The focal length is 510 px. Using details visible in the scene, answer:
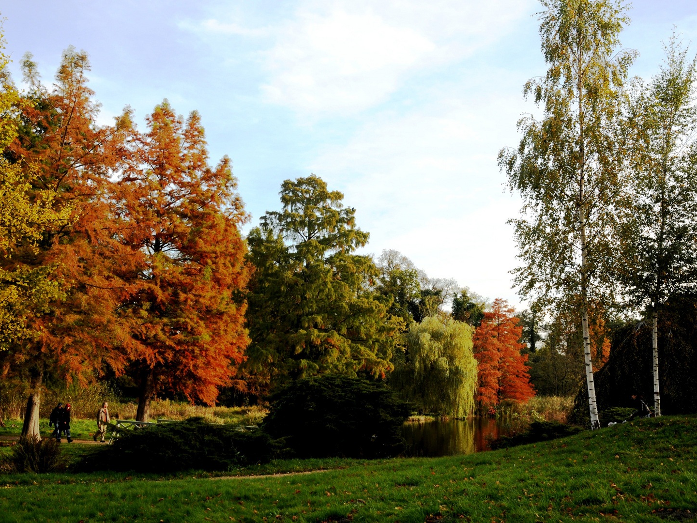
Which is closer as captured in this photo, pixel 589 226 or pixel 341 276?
pixel 589 226

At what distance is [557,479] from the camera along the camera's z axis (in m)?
7.68

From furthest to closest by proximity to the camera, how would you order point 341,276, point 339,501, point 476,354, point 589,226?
point 476,354 → point 341,276 → point 589,226 → point 339,501

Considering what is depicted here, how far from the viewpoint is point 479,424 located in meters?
28.4

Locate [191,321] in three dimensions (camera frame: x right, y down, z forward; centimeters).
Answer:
(-535, 206, 1723)

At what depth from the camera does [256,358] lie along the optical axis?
22.4 metres

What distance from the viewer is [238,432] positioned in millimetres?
12326

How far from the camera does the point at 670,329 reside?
1876 cm

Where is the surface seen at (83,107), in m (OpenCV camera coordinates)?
(-8.14, -4.74, 15.46)

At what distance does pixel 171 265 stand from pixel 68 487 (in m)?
9.58

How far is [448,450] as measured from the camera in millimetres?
18554

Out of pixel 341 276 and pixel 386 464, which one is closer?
pixel 386 464

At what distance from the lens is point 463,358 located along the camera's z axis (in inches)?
1169

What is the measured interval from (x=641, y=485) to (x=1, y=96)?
546 inches

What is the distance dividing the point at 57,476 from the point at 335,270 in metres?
16.8

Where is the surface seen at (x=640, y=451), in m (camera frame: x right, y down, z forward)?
(5.35, 3.48, 9.44)

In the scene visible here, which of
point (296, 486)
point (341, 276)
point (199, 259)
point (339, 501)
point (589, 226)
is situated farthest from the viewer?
point (341, 276)

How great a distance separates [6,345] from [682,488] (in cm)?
1256

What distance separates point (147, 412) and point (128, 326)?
21.2ft

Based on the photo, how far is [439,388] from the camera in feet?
94.1

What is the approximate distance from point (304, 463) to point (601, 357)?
1094 centimetres

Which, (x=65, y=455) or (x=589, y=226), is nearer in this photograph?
(x=65, y=455)

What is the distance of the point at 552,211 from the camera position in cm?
1551
